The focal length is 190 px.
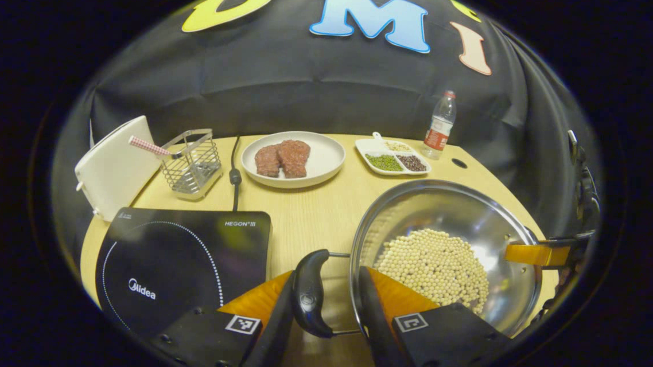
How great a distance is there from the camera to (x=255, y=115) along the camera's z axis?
49.0 cm

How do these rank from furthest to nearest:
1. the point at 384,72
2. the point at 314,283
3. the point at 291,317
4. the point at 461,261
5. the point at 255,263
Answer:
the point at 384,72 > the point at 461,261 > the point at 255,263 > the point at 314,283 > the point at 291,317

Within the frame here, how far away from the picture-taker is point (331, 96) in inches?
18.76

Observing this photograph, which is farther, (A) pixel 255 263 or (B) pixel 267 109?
(B) pixel 267 109

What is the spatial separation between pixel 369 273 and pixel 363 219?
5.7cm

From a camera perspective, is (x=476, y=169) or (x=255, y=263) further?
(x=476, y=169)

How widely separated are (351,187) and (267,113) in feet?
1.195

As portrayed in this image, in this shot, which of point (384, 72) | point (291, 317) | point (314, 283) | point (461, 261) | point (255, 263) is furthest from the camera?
point (384, 72)

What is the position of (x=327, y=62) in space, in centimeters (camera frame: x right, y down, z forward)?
(0.5, -38.4, 40.4)

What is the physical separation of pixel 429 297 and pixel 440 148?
1.489 feet

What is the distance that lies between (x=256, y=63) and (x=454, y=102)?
0.561 m

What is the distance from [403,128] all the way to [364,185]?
0.352 metres

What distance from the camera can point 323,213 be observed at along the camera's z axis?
282 millimetres

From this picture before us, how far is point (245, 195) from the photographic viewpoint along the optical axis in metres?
0.305

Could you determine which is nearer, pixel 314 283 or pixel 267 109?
pixel 314 283

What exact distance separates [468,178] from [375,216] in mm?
428

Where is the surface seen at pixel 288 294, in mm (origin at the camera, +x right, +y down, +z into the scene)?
(-25, 85, 101)

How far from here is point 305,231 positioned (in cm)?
25.0

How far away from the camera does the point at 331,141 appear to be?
1.461 ft

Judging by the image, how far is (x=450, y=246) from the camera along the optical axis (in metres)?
0.212

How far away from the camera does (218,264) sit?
0.449 feet

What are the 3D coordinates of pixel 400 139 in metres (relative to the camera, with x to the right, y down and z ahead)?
(0.252, -0.176, 0.577)

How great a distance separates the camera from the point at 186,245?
0.148 metres
